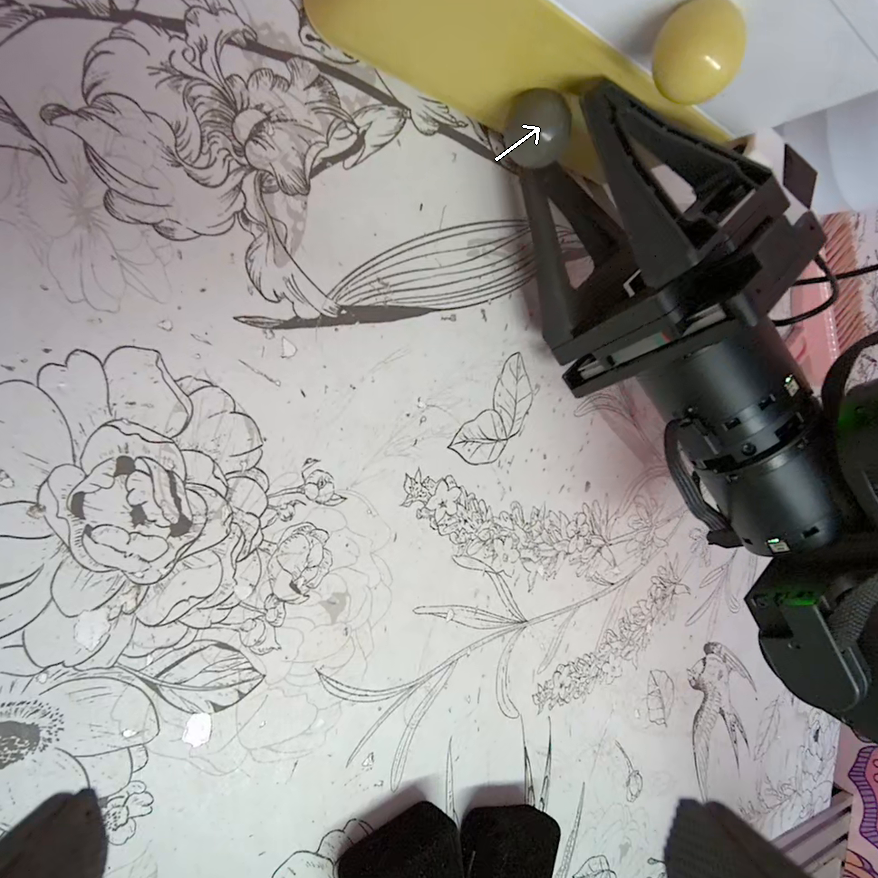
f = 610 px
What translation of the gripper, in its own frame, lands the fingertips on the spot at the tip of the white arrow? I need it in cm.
6.1 centimetres right / 9.8 centimetres up / 22.5 centimetres forward
